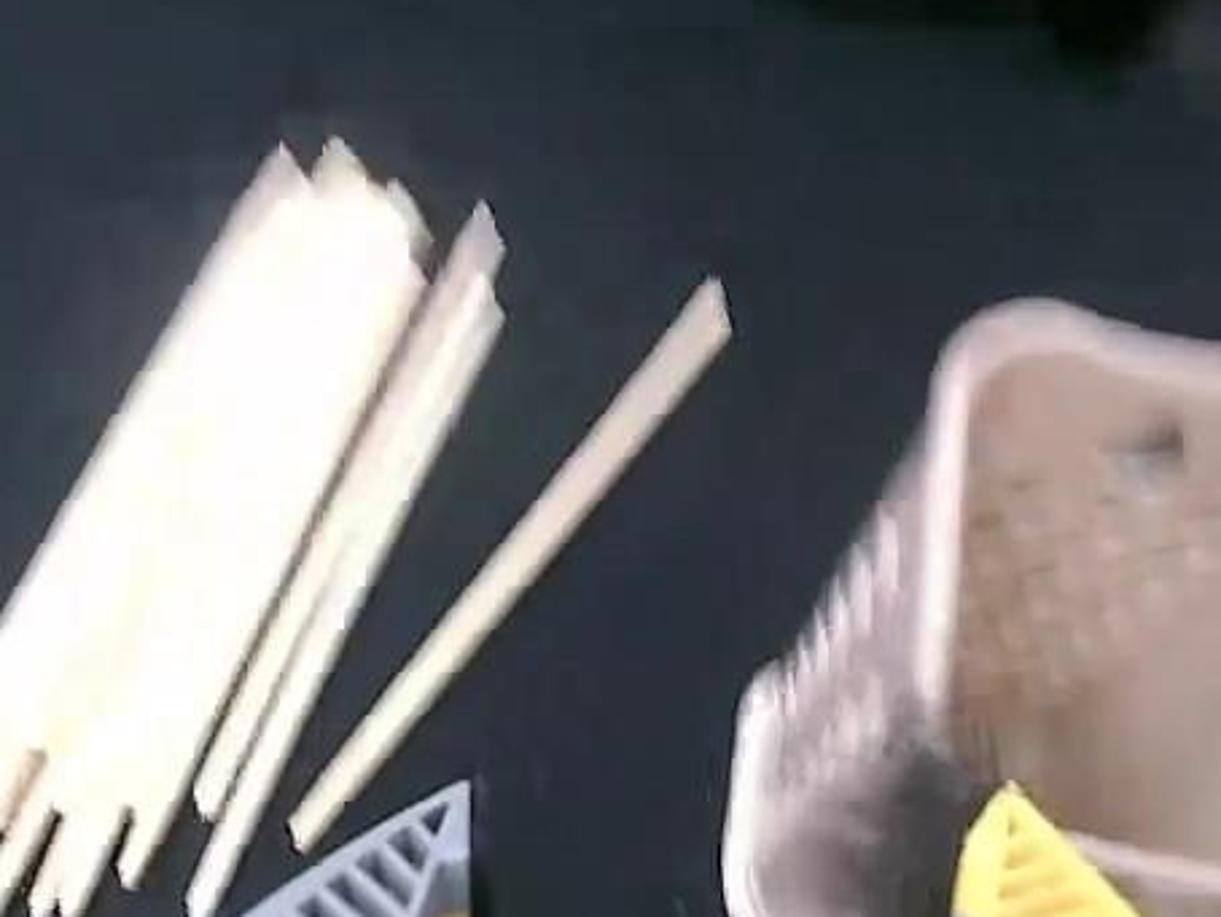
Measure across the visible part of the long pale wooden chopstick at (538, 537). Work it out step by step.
Real size ~ 19.3 cm
Opposite edges: (299, 845), (724, 299)
Size in the image = sqrt((724 - 299)**2 + (845 - 299)**2) = 692 px
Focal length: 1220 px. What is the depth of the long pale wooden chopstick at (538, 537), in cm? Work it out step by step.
Depth = focal length * real size / size in the image = 1220 * 19.3 / 692 = 34.0 cm
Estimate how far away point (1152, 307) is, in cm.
36.5
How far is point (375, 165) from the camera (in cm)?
36.9
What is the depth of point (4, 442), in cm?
33.1
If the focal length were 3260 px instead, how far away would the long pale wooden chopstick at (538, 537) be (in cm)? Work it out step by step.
Depth = focal length * real size / size in the image = 3260 * 19.3 / 692 = 90.9 cm
